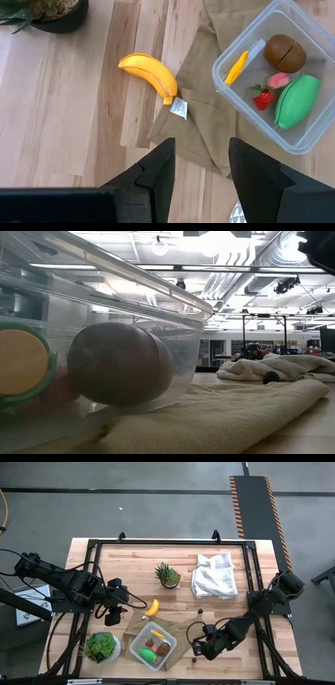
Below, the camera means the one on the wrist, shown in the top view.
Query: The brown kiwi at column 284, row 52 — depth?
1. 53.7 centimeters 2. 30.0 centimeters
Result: 2
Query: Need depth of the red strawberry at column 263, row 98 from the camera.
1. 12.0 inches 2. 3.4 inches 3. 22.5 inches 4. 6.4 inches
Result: 1
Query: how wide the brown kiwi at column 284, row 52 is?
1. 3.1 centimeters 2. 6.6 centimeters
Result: 2
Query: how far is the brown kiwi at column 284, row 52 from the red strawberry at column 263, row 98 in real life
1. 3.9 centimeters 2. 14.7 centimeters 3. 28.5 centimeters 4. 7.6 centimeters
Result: 4
